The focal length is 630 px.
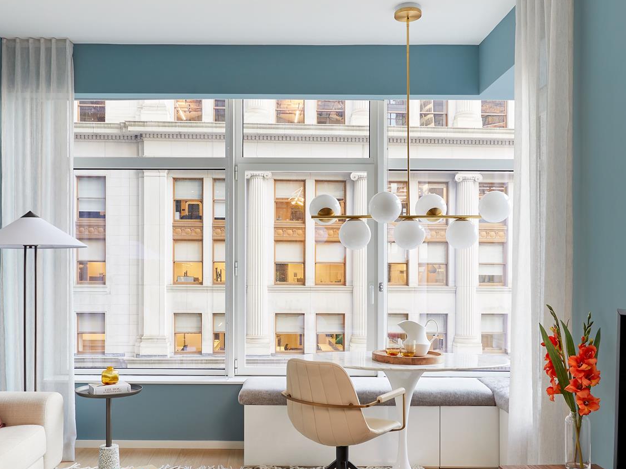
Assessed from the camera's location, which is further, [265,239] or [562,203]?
[265,239]

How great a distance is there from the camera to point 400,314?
4.55 meters

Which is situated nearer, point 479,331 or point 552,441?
point 552,441

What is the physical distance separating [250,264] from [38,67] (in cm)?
196

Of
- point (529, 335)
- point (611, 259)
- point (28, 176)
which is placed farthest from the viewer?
point (28, 176)

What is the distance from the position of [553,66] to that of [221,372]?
2.87 metres

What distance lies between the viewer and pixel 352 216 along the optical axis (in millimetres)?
3533

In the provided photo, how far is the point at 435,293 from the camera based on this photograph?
459 centimetres

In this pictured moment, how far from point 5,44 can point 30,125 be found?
0.57 metres

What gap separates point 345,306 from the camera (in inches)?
179

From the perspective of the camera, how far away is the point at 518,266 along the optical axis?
327cm

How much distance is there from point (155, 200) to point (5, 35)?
1.45m

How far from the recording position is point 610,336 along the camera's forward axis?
2588mm

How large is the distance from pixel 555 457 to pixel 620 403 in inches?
29.7

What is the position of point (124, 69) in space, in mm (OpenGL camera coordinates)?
(-1281, 1118, -4207)

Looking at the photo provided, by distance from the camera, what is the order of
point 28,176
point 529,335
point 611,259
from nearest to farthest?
point 611,259
point 529,335
point 28,176

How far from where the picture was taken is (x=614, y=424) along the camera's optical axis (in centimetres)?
249

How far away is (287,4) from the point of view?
3621 millimetres

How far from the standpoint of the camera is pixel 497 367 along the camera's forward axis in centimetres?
337

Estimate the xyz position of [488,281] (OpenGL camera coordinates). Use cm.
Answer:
(123, -34, -461)

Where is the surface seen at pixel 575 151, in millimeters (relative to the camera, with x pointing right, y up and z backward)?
(1146, 362, -2923)

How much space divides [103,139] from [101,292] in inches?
43.6
